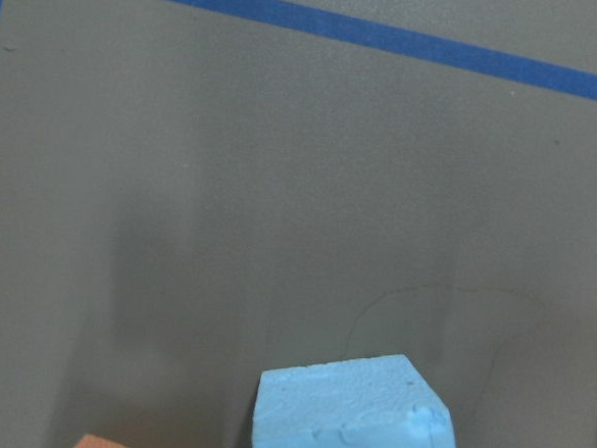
Q: Estimate the real-world distance between the surface at (x=355, y=369) and the surface at (x=559, y=404). Measure in centimetres. No need to be exact. Digits only.
A: 9
Q: Taking depth into account, what's the distance between the surface at (x=194, y=379) and the surface at (x=229, y=226) (centimetres)? No need to be exact. Digits only.
A: 7
Q: How far from the camera would you say the surface at (x=194, y=379) is (centimetres)? No need to be exact. Digits only.
A: 20
Q: Report the point-to-point distance between the surface at (x=499, y=399) and the surface at (x=308, y=52). Measure in centimetres. No need to be exact. Digits only.
A: 17
Q: So how far away from us is the surface at (x=559, y=404) in this picture (centimetres)? No need to be exact. Digits only.
A: 20
Q: How far away from the viewer does the surface at (x=355, y=369) sit (centimetres)? No need to be exact. Digits only.
A: 19
Q: Find the depth of the surface at (x=229, y=226). Measure in centimetres. No need to be exact. Digits only.
A: 19
Q: I want to know how far the surface at (x=12, y=31) is from the camera. Measure in centimetres. No need to be exact. Digits only.
A: 19
